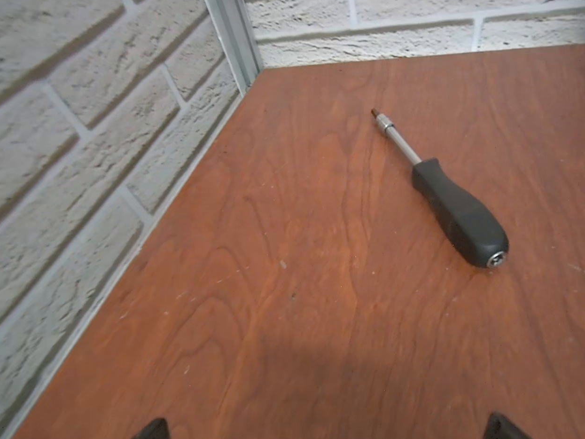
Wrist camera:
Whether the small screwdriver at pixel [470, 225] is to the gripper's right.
yes

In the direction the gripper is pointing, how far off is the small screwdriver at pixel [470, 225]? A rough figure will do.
Around 11 cm forward.

